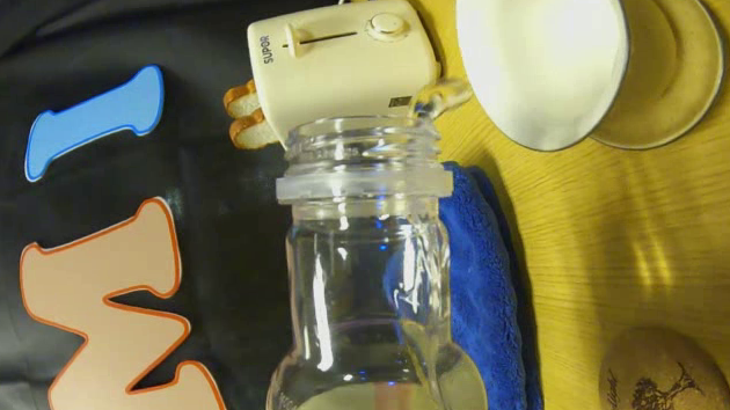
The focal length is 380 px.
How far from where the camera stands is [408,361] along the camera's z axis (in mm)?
78

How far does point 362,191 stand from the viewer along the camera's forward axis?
82 mm

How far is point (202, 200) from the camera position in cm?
46.1

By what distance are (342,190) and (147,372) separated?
0.471 m

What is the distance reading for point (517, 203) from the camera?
227 mm

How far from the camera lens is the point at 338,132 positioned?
84 mm

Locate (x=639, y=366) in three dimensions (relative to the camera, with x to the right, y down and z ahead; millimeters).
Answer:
(123, 74, 116)

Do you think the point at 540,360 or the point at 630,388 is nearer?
the point at 630,388

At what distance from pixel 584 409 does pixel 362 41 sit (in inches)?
13.41

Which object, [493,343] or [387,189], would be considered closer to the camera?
[387,189]

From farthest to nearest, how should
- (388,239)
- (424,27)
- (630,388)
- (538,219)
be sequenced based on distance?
1. (424,27)
2. (538,219)
3. (630,388)
4. (388,239)

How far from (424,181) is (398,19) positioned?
25.7 cm

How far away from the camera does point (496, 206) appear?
0.799 feet

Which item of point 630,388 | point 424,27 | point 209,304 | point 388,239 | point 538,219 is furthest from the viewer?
point 209,304

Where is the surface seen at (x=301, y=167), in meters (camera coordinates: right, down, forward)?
(-0.015, -0.010, 0.086)

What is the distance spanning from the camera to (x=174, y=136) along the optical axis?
1.550 feet

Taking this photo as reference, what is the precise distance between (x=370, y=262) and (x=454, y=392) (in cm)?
4.3

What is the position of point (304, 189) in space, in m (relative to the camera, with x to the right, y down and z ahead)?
(-0.014, -0.004, 0.083)

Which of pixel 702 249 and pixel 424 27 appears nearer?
pixel 702 249

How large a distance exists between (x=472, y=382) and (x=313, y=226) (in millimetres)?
61

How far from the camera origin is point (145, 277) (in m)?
0.417

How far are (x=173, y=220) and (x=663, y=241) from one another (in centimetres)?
50.1

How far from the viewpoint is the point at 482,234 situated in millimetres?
224
